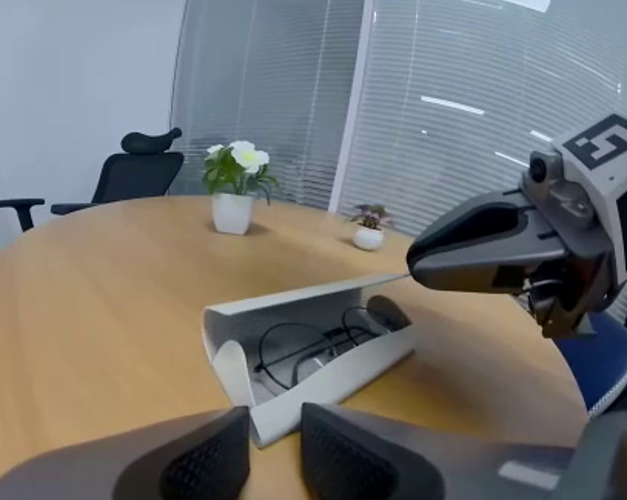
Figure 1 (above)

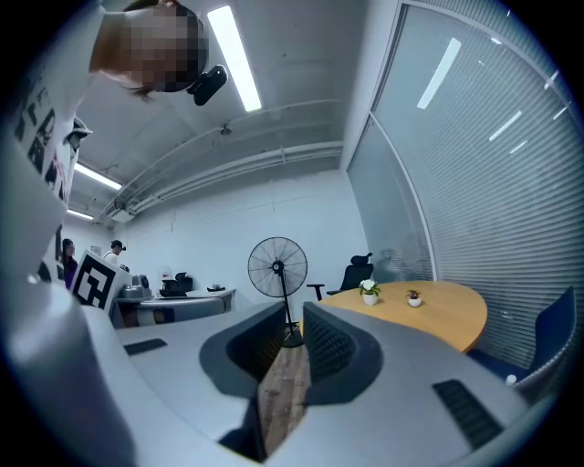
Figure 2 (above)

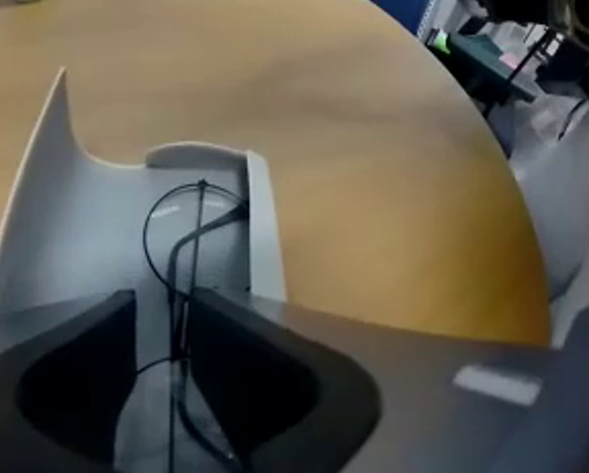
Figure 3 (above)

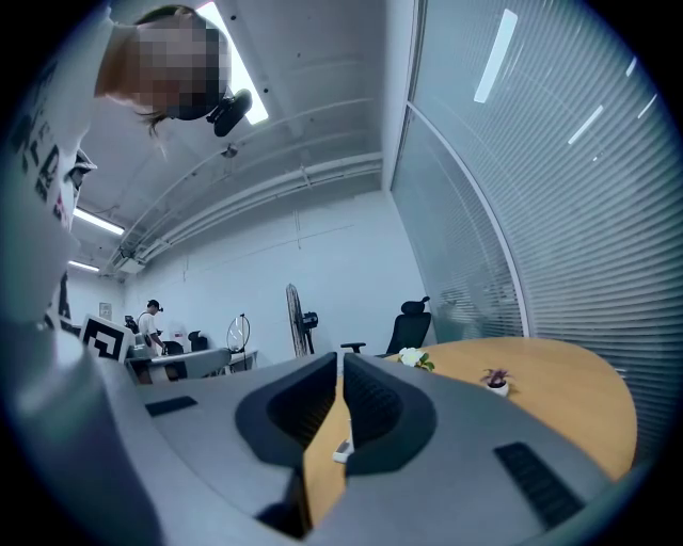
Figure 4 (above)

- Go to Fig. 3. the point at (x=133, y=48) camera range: 6.9 in
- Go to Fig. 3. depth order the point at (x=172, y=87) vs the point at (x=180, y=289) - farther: the point at (x=172, y=87)
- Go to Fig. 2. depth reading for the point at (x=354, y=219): 84.4 in
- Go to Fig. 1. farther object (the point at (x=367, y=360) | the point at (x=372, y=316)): the point at (x=372, y=316)
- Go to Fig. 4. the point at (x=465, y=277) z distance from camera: 36.7 in
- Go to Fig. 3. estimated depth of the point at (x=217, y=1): 9.4 in
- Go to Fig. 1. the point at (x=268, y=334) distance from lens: 6.0 in
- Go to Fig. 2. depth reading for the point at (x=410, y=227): 39.2 in
